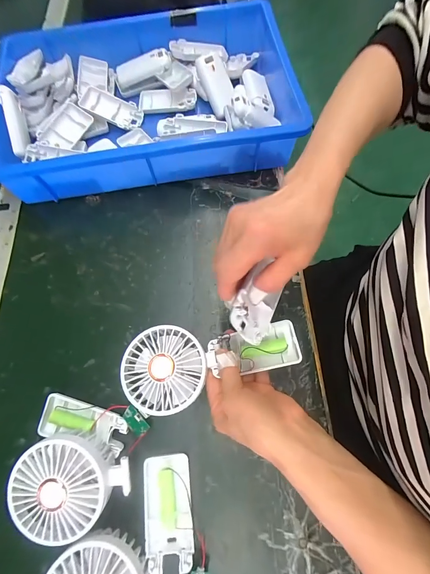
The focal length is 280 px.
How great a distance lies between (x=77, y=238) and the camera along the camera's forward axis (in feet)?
1.29

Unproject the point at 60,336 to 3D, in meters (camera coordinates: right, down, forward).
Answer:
(-0.193, 0.062, 0.345)

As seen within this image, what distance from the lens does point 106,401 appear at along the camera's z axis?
1.032 feet

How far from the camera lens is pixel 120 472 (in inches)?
10.16

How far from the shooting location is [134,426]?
288 mm

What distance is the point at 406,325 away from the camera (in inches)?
8.39

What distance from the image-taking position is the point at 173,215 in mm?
401

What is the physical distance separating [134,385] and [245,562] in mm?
195

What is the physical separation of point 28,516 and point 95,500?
6.3 cm

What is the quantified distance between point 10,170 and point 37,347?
0.732ft

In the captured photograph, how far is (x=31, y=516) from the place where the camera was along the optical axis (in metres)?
0.25

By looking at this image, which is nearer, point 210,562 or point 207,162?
point 210,562

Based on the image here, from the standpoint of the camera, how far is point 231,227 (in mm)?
215

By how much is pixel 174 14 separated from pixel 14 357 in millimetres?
566

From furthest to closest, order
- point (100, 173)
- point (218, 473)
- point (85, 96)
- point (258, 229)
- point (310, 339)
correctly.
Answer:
point (85, 96) → point (100, 173) → point (310, 339) → point (218, 473) → point (258, 229)

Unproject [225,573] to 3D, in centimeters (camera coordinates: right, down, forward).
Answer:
(1.0, 26.8, 25.9)

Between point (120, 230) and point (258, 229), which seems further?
point (120, 230)

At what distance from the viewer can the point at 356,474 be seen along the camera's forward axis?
230 mm

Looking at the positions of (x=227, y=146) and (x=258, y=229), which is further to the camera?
(x=227, y=146)

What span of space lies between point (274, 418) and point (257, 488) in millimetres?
104

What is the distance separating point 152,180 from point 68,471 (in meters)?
0.36

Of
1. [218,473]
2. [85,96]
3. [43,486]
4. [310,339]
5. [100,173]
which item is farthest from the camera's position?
[85,96]

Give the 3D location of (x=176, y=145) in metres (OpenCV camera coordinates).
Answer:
(-0.047, -0.176, 0.343)
